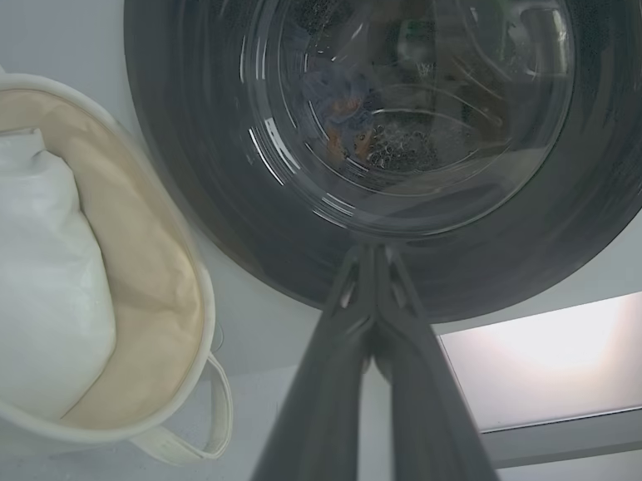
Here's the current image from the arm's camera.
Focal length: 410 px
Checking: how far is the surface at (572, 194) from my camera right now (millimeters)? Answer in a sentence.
Seen from the camera, the surface at (572, 194) lies at a depth of 362 millimeters.
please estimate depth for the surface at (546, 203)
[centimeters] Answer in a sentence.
The range from the camera to the surface at (546, 203) is 37.4 centimeters.
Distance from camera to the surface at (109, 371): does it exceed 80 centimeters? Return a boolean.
False
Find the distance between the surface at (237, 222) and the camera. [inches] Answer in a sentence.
The surface at (237, 222) appears at a camera distance of 17.9 inches.
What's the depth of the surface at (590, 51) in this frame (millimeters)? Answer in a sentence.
The estimated depth of the surface at (590, 51) from the camera is 317 millimeters.
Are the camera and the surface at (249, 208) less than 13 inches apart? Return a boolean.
False
